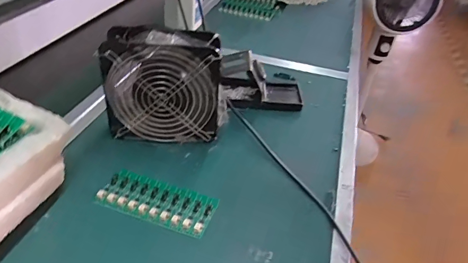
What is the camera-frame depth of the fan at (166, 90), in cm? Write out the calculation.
Edge pixels: (103, 83), (219, 83)
True size across the line of sight ≈ 16.0 cm
Size in the image = 219 - 103 = 116 px
Focal length ≈ 380 px
Distance from the camera = focal length × true size / size in the image = 380 × 16.0 / 116 = 52.4 cm
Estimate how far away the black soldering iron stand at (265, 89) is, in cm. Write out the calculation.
Edge pixels: (221, 82), (297, 83)
True size across the line of sight ≈ 12.8 cm
Size in the image = √((297 - 221)² + (83 - 82)²) = 76 px
Distance from the camera = focal length × true size / size in the image = 380 × 12.8 / 76 = 64.0 cm
